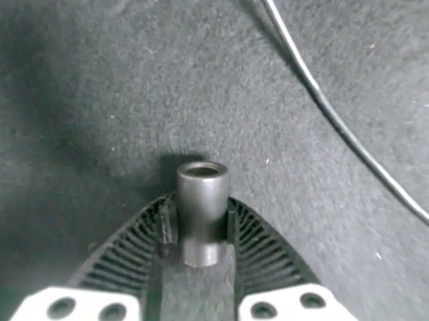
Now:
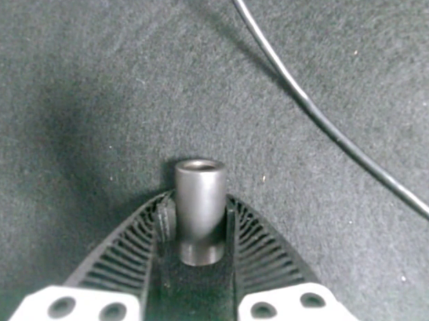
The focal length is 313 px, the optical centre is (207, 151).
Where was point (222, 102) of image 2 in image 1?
[233, 83]
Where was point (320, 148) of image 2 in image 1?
[323, 137]
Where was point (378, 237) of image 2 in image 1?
[364, 220]
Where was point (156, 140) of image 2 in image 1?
[161, 114]
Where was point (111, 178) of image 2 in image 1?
[112, 149]
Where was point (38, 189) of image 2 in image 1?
[32, 154]
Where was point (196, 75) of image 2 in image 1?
[209, 50]
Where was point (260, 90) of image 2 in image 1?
[273, 74]
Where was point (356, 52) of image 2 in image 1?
[373, 46]
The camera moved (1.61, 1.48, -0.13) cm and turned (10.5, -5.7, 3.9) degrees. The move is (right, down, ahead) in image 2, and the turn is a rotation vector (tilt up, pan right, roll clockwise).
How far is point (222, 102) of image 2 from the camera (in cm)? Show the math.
Same point in image 1: (233, 83)
Lens distortion: small
Corrected for the turn = (233, 83) rotated by (-10.5, 5.7, -3.9) degrees = (261, 138)
Parallax in x = 261 - 222 = 39 px
Pixels from centre = 261 - 207 = 54 px
Depth = (focal length * move right - pixels from centre * move ahead) / parallax = (313 * 1.61 - 54 * (-0.13)) / 39 = (503.93 - (-7.02)) / 39 = 510.95 / 39 = 13.1 cm
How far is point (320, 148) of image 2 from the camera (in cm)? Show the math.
Same point in image 1: (323, 137)
Lens distortion: small
Corrected for the turn = (323, 137) rotated by (-10.5, 5.7, -3.9) degrees = (362, 186)
Parallax in x = 362 - 320 = 42 px
Pixels from centre = 362 - 207 = 155 px
Depth = (focal length * move right - pixels from centre * move ahead) / parallax = (313 * 1.61 - 155 * (-0.13)) / 42 = (503.93 - (-20.15)) / 42 = 524.08 / 42 = 12.5 cm
